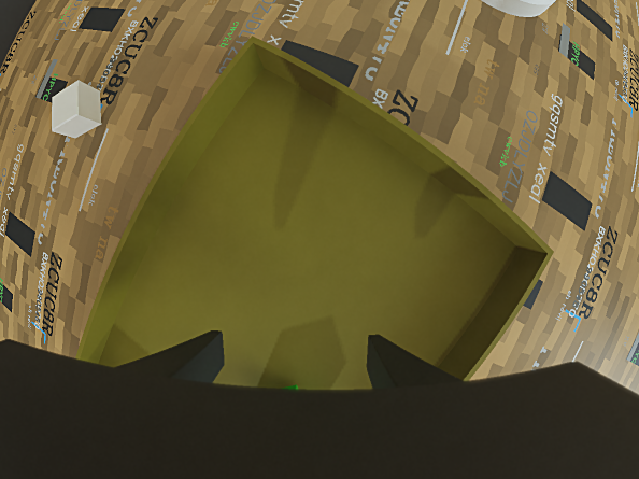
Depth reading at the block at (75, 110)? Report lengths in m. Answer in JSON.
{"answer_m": 0.132}
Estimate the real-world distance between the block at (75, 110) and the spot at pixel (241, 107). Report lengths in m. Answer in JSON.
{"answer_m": 0.100}
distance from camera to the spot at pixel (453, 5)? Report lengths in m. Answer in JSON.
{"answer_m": 0.146}
